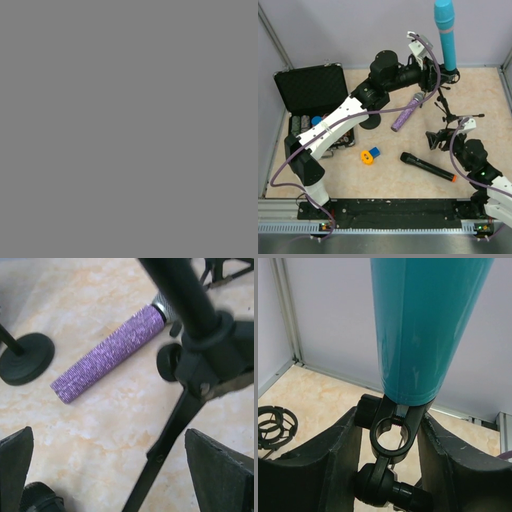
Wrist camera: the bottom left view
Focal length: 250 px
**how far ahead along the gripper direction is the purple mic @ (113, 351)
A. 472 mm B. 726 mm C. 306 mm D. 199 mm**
D.

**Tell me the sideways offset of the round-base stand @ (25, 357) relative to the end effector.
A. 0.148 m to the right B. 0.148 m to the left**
B.

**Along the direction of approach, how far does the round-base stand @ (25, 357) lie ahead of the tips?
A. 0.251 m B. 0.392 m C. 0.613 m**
A.

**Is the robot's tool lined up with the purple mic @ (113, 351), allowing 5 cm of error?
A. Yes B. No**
B.

